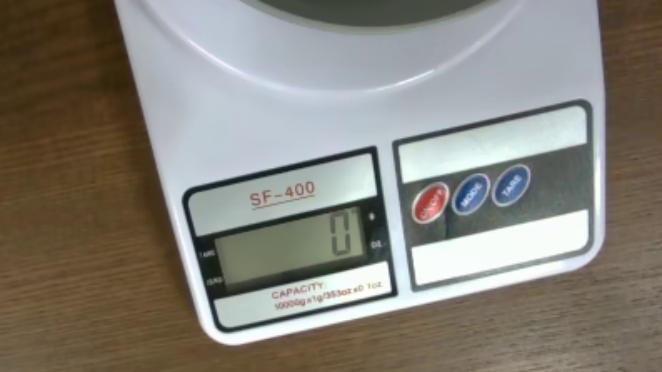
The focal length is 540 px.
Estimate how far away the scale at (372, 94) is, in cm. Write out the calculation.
True span ≈ 15.4 cm
Edge pixels: (153, 153), (602, 142)
Apparent span = √((602 − 153)² + (153 − 142)²) = 449 px
Depth = focal length × true span ÷ apparent span = 540 × 15.4 ÷ 449 = 18.5 cm
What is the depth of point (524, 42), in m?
0.175
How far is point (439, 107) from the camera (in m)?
0.180
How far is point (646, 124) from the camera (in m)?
0.204
